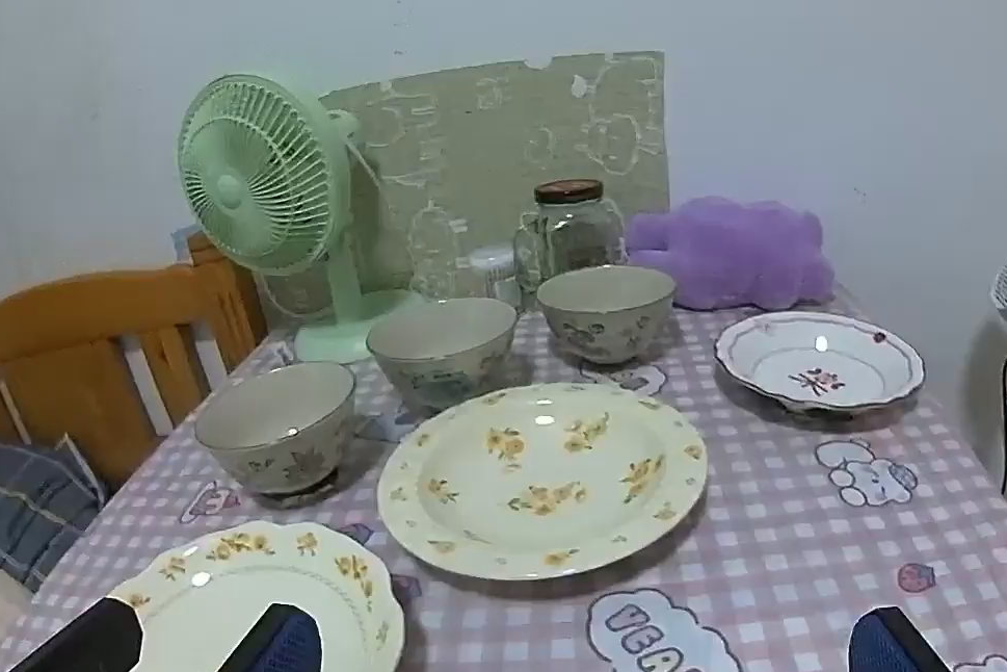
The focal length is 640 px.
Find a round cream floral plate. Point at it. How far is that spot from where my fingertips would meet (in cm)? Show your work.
Where the fingertips would meet: at (588, 605), depth ≈ 12.9 cm
Round cream floral plate: at (545, 479), depth ≈ 42.9 cm
Ahead = object depth − fingertip depth = 42.9 − 12.9 = 30.0 cm
Right of the fingertips ≈ -2.7 cm
Down from the fingertips ≈ -0.3 cm
Distance = √(ahead² + right² + down²) = √(30.0² + (-2.7)² + (-0.3)²) = 30.1 cm
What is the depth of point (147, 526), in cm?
41.9
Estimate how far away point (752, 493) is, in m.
0.41
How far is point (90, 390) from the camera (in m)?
0.86
